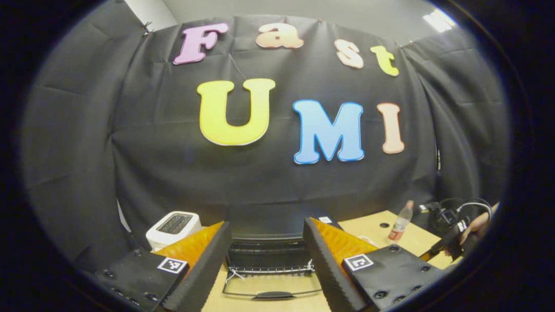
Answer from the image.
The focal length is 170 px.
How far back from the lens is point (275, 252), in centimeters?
47.9
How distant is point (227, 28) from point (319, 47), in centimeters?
53.8
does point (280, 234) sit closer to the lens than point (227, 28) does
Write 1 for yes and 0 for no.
1
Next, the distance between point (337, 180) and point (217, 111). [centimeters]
66.3
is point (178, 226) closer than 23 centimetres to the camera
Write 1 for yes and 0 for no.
0
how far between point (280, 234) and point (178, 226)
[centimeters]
32.8
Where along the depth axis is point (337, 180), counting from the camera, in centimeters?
75.4
